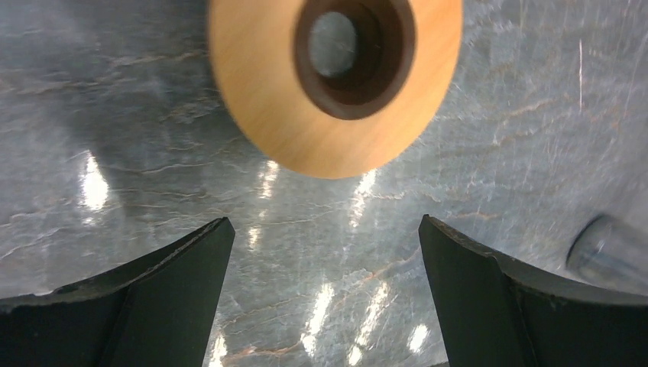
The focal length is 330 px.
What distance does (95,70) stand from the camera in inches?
4.85

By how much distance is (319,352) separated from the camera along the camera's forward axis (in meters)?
0.255

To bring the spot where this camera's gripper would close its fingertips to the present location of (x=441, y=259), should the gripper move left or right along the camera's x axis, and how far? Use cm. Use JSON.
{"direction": "right", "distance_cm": 4.4}

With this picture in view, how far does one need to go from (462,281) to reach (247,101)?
0.100 metres

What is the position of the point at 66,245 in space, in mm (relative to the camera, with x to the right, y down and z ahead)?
(-114, 26, 142)

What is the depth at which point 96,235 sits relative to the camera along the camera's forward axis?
146mm

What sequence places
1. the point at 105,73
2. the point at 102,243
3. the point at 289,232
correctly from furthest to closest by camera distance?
1. the point at 289,232
2. the point at 102,243
3. the point at 105,73

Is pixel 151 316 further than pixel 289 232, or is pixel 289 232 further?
pixel 289 232

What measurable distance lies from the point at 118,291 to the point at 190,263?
3.4 centimetres

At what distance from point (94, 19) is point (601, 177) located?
462mm

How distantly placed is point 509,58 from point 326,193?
0.156 m

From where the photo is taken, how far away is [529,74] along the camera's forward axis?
239 mm

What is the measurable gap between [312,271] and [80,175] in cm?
13.7

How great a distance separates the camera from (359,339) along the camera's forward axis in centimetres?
27.2

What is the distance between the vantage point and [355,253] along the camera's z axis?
0.229 m

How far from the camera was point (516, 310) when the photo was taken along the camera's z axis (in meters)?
0.075

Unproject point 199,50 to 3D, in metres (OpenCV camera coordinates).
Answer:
(-0.054, -0.056, 0.136)

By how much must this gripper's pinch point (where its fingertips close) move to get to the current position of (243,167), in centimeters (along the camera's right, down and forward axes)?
(-4.1, -2.7, 1.6)

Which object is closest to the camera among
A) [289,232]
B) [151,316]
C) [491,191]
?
[151,316]

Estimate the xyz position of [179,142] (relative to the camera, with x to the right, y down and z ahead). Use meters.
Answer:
(-0.067, -0.019, 0.147)

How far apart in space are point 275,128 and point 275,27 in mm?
38

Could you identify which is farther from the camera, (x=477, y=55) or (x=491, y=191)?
(x=491, y=191)

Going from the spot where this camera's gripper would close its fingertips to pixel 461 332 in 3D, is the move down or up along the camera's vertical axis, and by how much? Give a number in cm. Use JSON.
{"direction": "down", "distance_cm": 2.9}

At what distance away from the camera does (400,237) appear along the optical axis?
0.799ft

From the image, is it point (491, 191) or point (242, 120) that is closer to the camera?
point (242, 120)

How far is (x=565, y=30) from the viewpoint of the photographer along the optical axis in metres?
0.238

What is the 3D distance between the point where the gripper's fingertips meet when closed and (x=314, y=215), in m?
0.050
